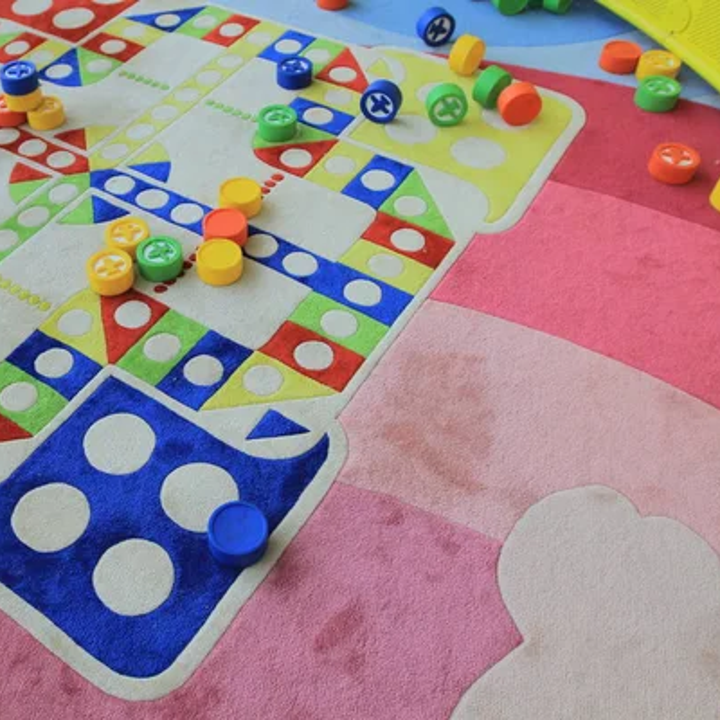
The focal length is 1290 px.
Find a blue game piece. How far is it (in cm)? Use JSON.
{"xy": [238, 533], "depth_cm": 152.9}
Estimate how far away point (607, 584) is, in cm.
149.9
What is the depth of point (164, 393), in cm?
170.3
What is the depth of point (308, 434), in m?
1.64
